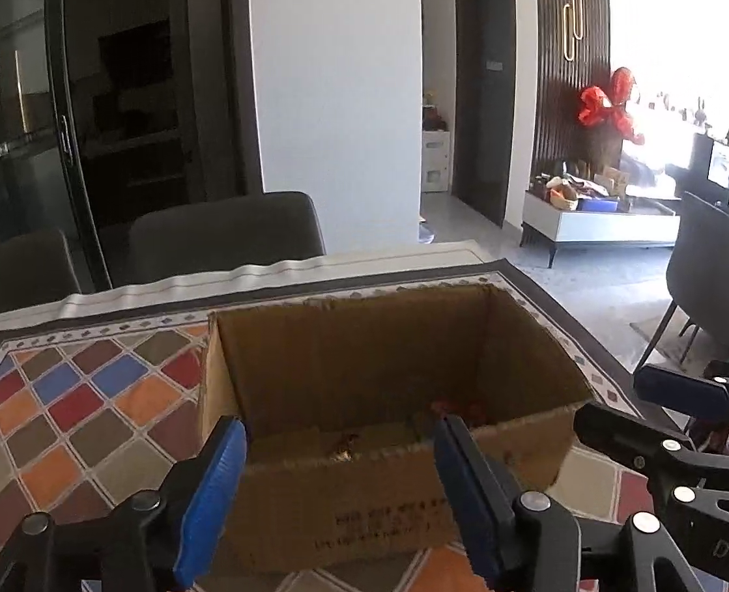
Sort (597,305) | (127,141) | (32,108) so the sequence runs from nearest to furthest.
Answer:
(32,108)
(597,305)
(127,141)

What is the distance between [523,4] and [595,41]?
539mm

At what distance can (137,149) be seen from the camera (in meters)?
2.697

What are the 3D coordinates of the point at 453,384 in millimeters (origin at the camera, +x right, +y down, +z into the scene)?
(85, 83, 368)

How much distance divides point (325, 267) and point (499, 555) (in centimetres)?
65.0

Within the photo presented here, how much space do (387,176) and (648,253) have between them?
8.257 feet

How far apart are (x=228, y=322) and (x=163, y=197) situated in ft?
10.253

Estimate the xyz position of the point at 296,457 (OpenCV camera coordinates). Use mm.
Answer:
(-59, 144, 333)

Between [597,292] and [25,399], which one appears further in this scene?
[597,292]

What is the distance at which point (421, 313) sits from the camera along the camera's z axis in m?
0.320

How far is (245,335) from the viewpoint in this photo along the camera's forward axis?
294mm

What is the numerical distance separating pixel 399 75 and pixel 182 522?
148.6 cm

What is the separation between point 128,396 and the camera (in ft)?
1.330

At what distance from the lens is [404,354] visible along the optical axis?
0.337 meters

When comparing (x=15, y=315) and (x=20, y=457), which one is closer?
(x=20, y=457)

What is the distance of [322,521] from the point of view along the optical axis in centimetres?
20.3

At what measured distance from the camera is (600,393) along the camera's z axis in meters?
0.411

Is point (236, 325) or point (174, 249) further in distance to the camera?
point (174, 249)

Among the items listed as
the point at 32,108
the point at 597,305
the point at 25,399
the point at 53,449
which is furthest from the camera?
the point at 597,305

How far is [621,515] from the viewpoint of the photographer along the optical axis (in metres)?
0.271

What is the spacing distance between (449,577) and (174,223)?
0.697m

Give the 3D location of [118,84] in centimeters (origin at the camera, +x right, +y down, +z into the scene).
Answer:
(-189.9, -172.4, 240.7)

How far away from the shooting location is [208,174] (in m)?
1.484
